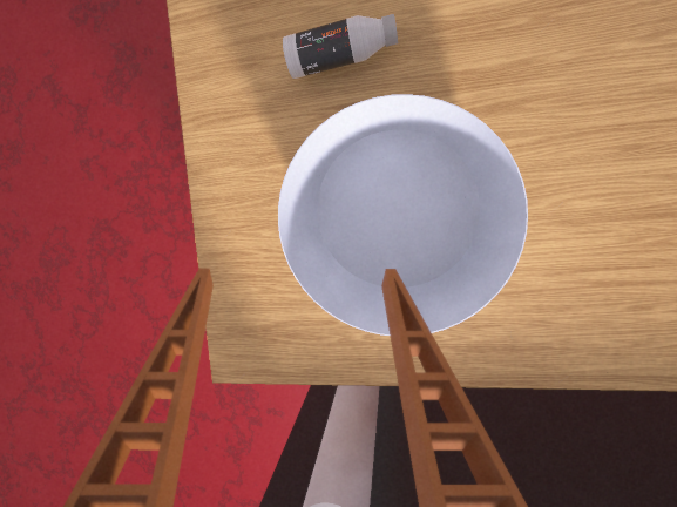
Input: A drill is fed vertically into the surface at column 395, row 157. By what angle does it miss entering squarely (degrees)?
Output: 0
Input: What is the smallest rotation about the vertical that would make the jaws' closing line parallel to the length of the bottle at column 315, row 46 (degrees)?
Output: 11
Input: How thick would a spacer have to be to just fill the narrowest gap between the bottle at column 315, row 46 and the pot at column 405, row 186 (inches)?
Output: 3.0
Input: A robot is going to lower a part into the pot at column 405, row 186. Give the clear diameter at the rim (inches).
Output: 8.2
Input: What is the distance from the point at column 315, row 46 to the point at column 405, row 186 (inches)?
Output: 7.2
